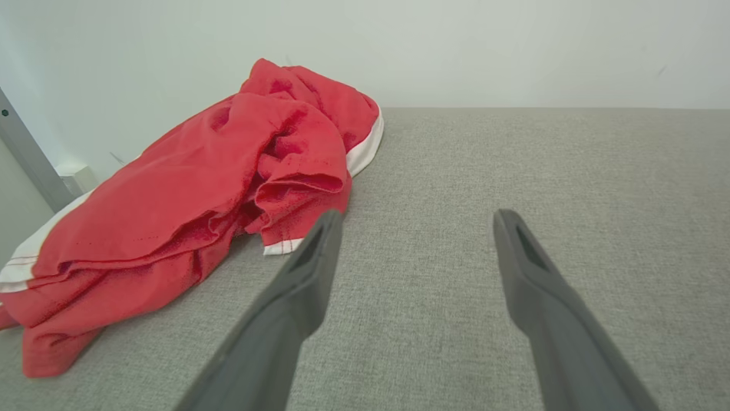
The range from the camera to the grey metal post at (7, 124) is 786 millimeters.
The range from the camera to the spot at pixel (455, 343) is 188 millimeters.
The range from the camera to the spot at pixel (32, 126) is 864 millimeters.
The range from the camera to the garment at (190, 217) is 242 millimeters.
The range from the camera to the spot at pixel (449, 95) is 610 millimeters.
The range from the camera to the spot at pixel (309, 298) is 83 millimeters.
